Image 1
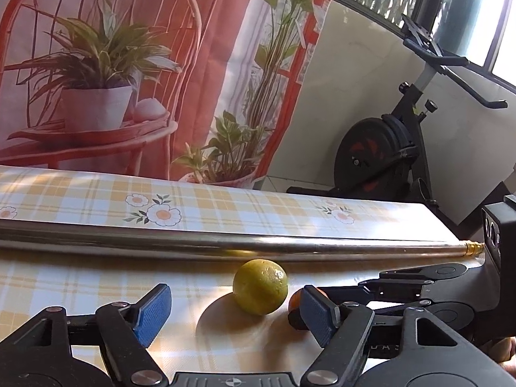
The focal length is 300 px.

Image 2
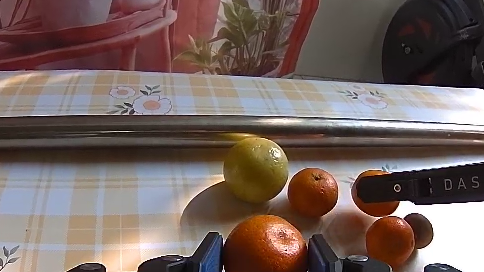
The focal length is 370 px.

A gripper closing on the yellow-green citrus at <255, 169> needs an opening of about 1.8 inches.
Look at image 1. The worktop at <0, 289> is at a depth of 7.3 inches.
